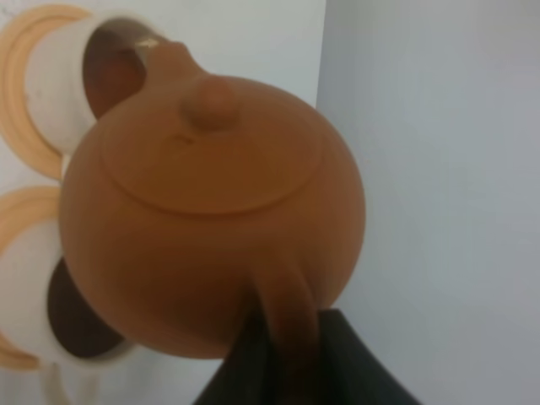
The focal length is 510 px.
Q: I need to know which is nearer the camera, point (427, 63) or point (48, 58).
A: Point (48, 58) is closer to the camera.
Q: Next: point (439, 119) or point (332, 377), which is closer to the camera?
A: It's point (332, 377).
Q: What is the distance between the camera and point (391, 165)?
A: Approximately 38.3cm.
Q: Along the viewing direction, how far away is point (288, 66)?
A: Point (288, 66) sits about 36.2cm away.
